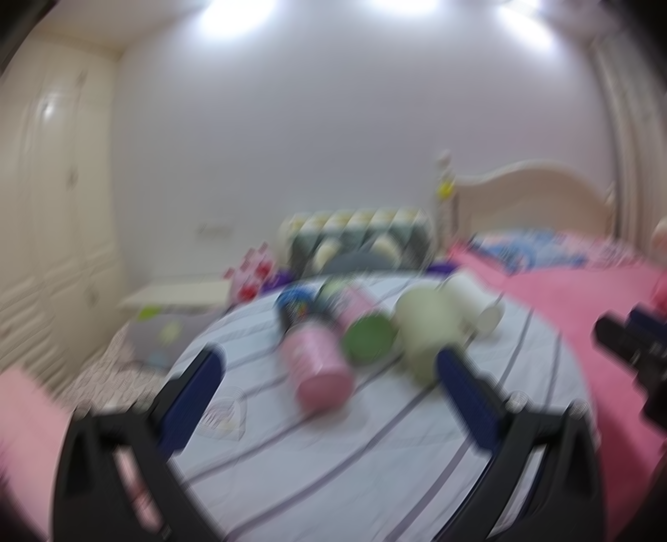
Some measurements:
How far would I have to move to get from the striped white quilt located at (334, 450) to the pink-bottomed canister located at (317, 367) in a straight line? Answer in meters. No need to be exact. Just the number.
0.07
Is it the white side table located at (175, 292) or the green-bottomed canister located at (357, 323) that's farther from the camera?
white side table
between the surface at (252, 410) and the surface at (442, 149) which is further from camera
surface at (442, 149)
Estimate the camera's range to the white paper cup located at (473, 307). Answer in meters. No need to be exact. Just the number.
0.30
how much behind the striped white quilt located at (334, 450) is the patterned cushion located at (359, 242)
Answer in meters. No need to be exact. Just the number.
0.97
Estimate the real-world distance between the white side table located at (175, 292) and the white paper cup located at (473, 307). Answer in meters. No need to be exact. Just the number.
1.49
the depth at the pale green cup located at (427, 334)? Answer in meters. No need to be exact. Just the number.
0.23
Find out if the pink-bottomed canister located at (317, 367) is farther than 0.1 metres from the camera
yes
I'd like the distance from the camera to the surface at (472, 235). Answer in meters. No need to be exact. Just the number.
1.25
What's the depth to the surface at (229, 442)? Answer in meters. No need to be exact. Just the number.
0.18
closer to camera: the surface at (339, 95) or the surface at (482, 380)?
surface at (482, 380)
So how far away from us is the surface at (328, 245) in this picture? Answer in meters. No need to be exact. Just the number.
1.09
